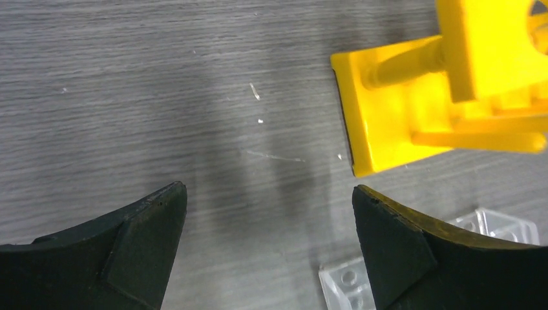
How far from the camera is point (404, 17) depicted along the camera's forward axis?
0.594ft

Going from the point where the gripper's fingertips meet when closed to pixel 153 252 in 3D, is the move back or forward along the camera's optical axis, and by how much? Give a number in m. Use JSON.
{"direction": "back", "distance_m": 0.041}

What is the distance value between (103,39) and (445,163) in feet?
0.745

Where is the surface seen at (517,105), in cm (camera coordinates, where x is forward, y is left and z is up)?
(18.6, -16.4, 3.5)

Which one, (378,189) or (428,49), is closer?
(428,49)

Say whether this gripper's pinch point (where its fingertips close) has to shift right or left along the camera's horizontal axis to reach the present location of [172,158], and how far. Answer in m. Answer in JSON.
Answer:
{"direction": "left", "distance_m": 0.055}

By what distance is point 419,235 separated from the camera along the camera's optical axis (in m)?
0.083

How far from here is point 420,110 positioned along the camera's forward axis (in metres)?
0.171

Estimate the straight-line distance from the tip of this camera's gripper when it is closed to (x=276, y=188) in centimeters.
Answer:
2.2

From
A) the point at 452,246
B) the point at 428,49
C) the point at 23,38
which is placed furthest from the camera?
the point at 23,38

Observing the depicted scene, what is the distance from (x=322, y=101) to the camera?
17.4 centimetres

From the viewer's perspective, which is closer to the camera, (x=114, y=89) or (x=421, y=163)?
(x=114, y=89)

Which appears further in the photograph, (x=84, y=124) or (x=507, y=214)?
(x=507, y=214)

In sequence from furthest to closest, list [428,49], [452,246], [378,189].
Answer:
[378,189]
[428,49]
[452,246]

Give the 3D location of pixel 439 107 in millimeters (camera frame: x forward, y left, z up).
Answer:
(173, -104, 31)

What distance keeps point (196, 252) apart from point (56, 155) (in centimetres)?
9.1

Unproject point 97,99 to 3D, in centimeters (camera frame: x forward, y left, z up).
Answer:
(14.9, 9.5, 3.1)

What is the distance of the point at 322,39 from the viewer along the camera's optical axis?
17.1 cm

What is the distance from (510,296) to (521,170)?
209 millimetres

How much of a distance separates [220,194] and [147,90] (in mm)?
71

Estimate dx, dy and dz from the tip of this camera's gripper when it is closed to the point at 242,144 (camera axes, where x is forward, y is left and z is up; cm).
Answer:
(1.6, 1.6, 2.5)

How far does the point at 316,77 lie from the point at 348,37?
0.033 m

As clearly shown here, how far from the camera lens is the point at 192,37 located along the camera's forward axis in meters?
0.156

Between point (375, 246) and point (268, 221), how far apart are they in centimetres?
7.1

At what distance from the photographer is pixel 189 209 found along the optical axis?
16.2cm

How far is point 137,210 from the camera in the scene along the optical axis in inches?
4.12

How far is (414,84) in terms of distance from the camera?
169 millimetres
